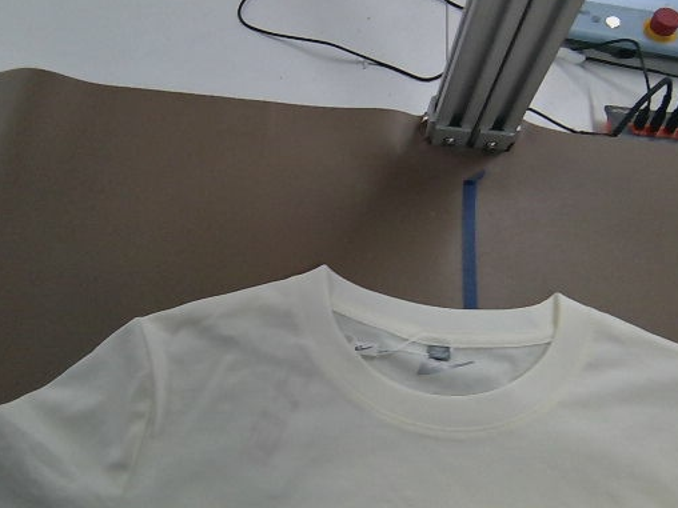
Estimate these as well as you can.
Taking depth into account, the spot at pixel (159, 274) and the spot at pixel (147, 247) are 2.3 cm apart.
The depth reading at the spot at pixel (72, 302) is 41.5 cm.
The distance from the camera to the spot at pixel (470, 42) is 39.9 cm.
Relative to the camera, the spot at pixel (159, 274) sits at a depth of 42.9 cm.
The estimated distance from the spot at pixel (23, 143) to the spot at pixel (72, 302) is 14.4 cm.
